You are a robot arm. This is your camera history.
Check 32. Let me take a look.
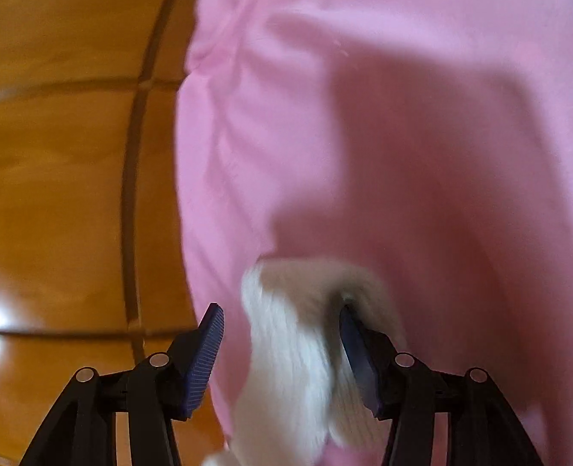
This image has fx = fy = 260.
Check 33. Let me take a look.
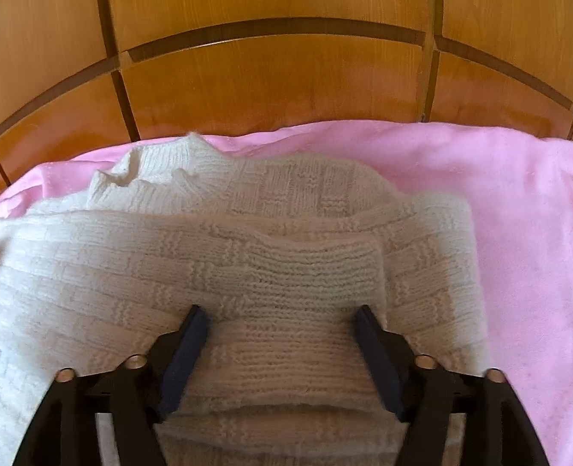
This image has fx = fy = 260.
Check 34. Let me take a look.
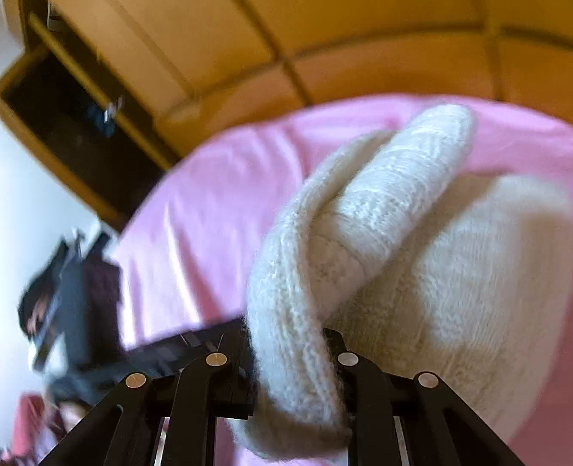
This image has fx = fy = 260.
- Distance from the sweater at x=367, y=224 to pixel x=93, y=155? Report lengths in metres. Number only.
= 2.713
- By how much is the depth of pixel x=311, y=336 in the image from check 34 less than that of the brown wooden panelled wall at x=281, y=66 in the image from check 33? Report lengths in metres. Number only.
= 0.167
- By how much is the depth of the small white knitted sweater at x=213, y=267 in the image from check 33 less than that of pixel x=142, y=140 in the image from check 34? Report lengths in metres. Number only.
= 1.258
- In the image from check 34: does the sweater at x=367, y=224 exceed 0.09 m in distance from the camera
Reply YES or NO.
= YES
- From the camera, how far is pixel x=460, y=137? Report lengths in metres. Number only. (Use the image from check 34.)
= 0.136
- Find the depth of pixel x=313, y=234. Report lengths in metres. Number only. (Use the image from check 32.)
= 0.152
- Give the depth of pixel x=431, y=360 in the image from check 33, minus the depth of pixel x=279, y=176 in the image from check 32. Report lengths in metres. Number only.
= -0.102
